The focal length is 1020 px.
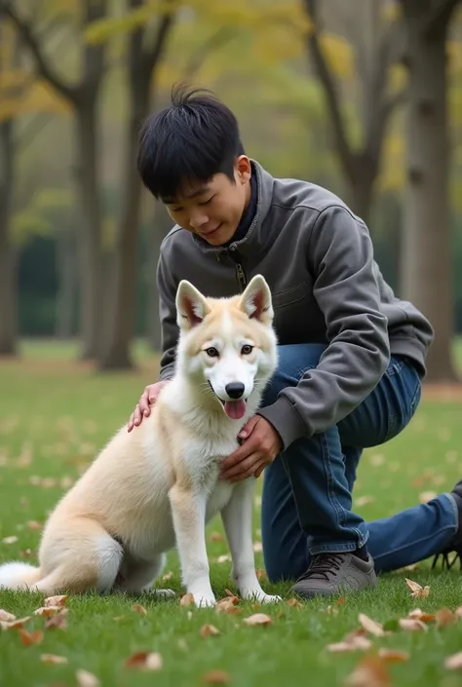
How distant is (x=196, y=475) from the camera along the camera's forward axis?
389 centimetres

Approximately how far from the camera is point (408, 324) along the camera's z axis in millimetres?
4625

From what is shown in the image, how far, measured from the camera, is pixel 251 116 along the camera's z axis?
97.2 feet

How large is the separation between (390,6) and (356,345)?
60.9 feet

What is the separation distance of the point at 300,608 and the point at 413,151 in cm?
1165

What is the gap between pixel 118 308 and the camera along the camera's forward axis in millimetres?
19328

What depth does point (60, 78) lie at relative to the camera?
20.3 meters

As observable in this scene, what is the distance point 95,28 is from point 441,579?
13.4 metres

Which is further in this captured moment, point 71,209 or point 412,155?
point 71,209

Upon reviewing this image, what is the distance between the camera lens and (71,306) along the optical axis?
43938 millimetres

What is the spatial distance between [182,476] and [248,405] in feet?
1.22

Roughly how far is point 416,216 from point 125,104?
55.6ft

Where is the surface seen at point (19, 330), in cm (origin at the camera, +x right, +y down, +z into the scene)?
(-949, -57, 4578)

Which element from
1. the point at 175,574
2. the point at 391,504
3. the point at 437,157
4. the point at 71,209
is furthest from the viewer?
the point at 71,209

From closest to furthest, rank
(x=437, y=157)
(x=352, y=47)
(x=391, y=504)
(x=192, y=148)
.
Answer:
(x=192, y=148)
(x=391, y=504)
(x=437, y=157)
(x=352, y=47)

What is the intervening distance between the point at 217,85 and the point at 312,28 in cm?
1099

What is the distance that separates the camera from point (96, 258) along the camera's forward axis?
22906 millimetres

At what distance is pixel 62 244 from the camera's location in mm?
42219

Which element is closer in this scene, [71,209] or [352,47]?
[352,47]

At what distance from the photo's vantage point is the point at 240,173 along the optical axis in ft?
13.7

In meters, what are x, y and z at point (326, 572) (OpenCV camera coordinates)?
(0.38, 0.93, 4.14)

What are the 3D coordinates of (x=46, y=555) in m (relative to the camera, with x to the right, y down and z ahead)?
(-0.75, 0.86, 4.16)
